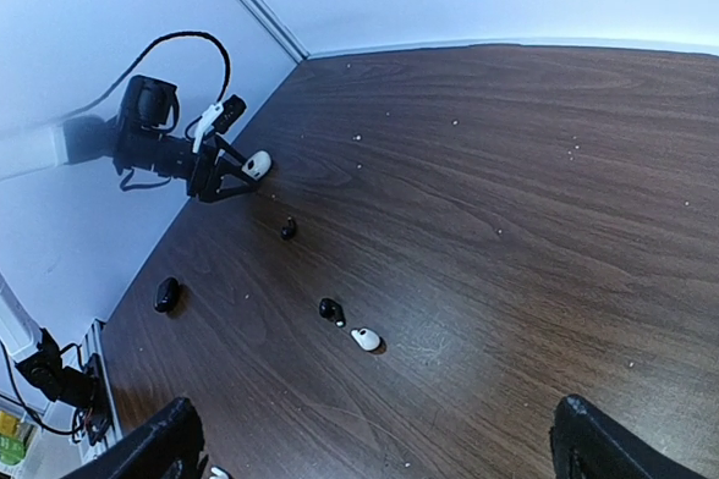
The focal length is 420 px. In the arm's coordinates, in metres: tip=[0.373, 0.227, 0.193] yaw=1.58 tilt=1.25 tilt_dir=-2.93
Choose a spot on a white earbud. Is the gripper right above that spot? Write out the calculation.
White earbud: pixel (369, 341)
Where the gripper would land: (537, 474)
Gap right in the picture ≈ -0.111 m
Gap up in the picture ≈ 0.124 m
Picture right, in the arm's axes = (cos(yaw), sin(yaw)) = (cos(1.58), sin(1.58)) = (-0.009, 1.000)
Picture up, in the arm's axes = (-sin(yaw), cos(yaw)) = (-1.000, -0.009)
Move = gap right × picture right + gap up × picture up = -0.111 × (-0.009, 1.000) + 0.124 × (-1.000, -0.009) = (-0.123, -0.112) m
Goal = tip + move = (0.373, 0.227) + (-0.123, -0.112) = (0.250, 0.115) m
Length of the move = √((-0.123)² + (-0.112)²) = 0.166 m
Lined up (within 0.02 m)? 0.166 ≥ 0.02, so no
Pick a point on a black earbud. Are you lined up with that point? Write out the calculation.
Black earbud: pixel (331, 310)
Where the gripper would land: (537, 474)
Gap right in the picture ≈ -0.152 m
Gap up in the picture ≈ 0.167 m
Picture right, in the arm's axes = (cos(yaw), sin(yaw)) = (cos(1.58), sin(1.58)) = (-0.009, 1.000)
Picture up, in the arm's axes = (-sin(yaw), cos(yaw)) = (-1.000, -0.009)
Move = gap right × picture right + gap up × picture up = -0.152 × (-0.009, 1.000) + 0.167 × (-1.000, -0.009) = (-0.166, -0.154) m
Goal = tip + move = (0.373, 0.227) + (-0.166, -0.154) = (0.207, 0.073) m
Length of the move = √((-0.166)² + (-0.154)²) = 0.226 m
Lined up (within 0.02 m)? 0.226 ≥ 0.02, so no
